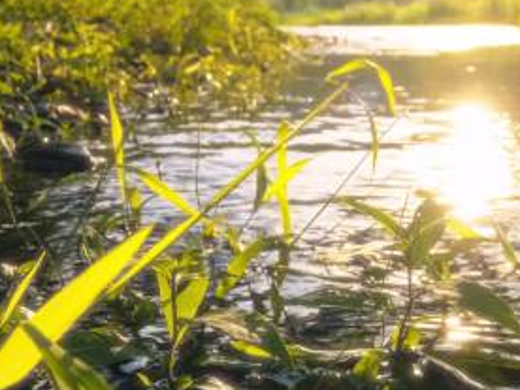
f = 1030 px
Measured from the camera, the dark rock seen at (55, 157) is 10 ft away.
